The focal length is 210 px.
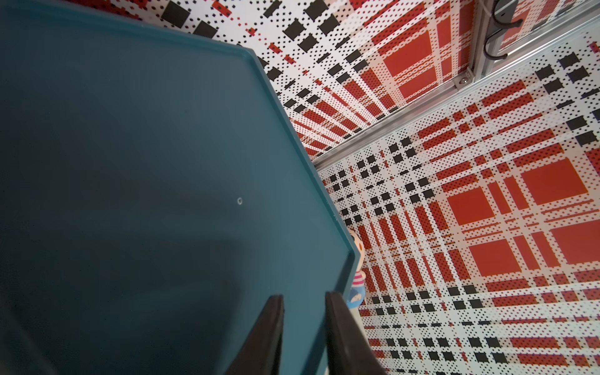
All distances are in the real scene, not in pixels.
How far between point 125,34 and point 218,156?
68mm

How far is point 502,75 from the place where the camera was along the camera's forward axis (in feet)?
1.49

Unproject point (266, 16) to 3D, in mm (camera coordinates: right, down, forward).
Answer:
(-39, -177, 235)

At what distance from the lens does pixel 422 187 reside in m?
0.55

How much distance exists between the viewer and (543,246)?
0.42m

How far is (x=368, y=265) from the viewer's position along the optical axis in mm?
628

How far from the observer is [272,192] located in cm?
13.9

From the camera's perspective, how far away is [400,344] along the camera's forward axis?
1.897 ft

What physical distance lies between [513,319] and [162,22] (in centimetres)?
76.9

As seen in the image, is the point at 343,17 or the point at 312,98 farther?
the point at 312,98

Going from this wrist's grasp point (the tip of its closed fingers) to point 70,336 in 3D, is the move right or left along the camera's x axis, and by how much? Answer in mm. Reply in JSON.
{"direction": "left", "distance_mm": 58}

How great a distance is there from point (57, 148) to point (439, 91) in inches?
24.24

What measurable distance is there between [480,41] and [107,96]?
1.620ft

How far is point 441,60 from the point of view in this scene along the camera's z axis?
40.3 centimetres

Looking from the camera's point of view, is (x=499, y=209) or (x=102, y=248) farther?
(x=499, y=209)

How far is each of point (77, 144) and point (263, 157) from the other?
0.295 ft

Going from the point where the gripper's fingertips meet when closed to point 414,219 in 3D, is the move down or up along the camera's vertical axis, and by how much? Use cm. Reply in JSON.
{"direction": "down", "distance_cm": 3.5}

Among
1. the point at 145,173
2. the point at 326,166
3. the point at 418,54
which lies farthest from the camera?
the point at 326,166

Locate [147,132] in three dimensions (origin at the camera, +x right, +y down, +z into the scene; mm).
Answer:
(-67, -21, 91)

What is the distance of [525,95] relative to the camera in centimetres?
43.6

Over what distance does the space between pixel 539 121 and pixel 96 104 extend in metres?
0.67

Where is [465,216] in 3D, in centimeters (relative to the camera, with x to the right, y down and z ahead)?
(38.8, 6.9, 49.5)

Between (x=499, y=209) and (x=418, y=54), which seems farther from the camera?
(x=499, y=209)

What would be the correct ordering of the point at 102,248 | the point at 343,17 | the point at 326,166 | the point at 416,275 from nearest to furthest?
the point at 102,248
the point at 343,17
the point at 416,275
the point at 326,166

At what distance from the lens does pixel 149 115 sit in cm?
9.4

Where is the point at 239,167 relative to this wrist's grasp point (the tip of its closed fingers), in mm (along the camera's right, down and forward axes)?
(-36, -60, 29)

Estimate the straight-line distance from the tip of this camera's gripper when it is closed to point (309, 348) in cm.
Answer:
3.8
